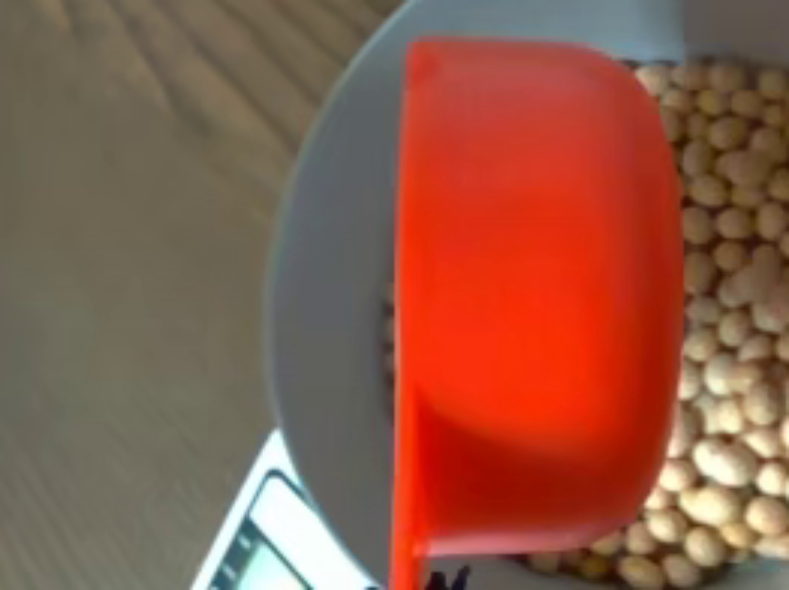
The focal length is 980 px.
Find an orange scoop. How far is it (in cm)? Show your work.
Position in the image: (537, 227)
Opposite edges: (400, 363), (677, 368)
Size in the image = √((677 - 400)² + (368 - 363)²) = 277 px
Actual size ≈ 2.8 cm
Depth = focal length × actual size / size in the image = 980 × 2.8 / 277 = 9.9 cm
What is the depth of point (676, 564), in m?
0.163
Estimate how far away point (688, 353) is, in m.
0.173
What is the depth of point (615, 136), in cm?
10.2
